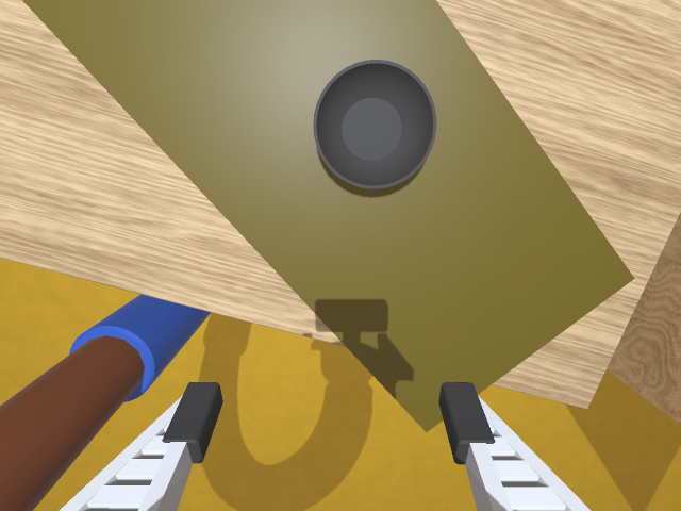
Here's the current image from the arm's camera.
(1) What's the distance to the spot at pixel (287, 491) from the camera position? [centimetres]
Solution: 135.5 cm
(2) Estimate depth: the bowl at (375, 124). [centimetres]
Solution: 38.3 cm
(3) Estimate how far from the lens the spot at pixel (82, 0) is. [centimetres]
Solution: 35.9 cm
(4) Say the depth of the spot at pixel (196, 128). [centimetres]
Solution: 38.5 cm
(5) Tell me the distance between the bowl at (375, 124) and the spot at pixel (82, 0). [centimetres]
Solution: 28.8 cm
